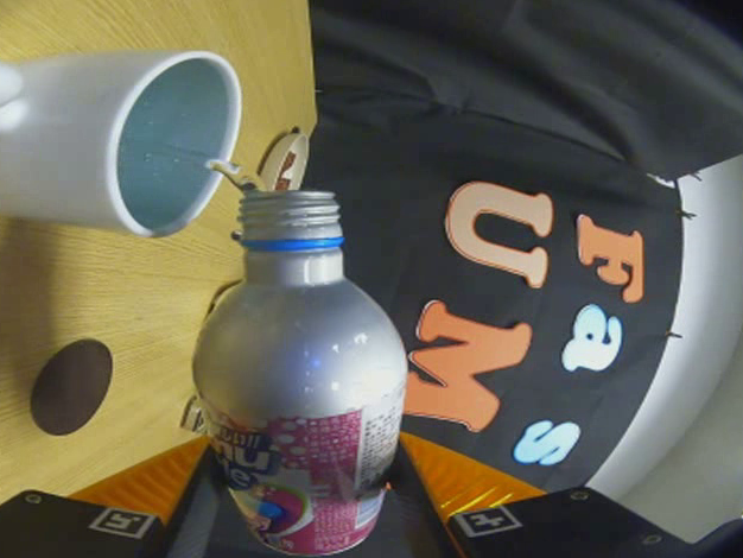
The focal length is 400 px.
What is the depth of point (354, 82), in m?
0.855
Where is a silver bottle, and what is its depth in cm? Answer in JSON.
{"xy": [300, 368], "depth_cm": 9.2}
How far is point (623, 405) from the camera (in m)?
0.806
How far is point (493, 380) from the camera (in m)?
0.820
